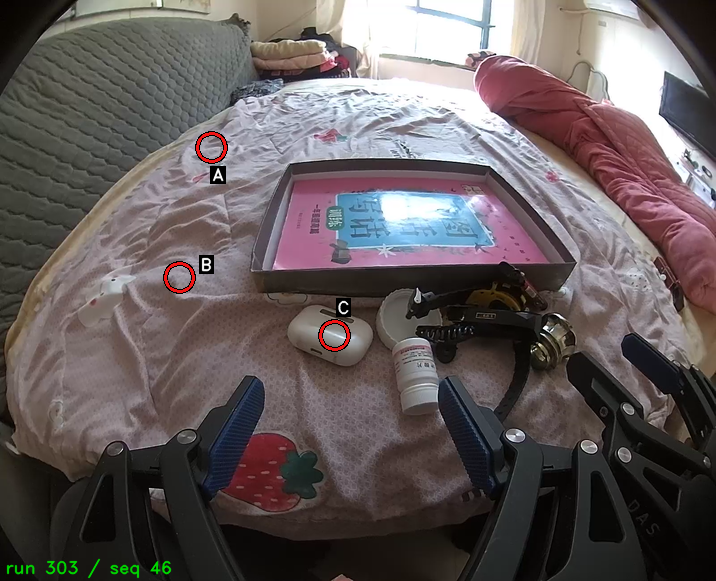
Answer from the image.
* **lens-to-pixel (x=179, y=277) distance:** 224 millimetres
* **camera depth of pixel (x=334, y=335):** 189 millimetres
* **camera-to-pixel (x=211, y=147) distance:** 484 millimetres
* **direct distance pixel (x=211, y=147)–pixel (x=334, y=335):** 565 millimetres
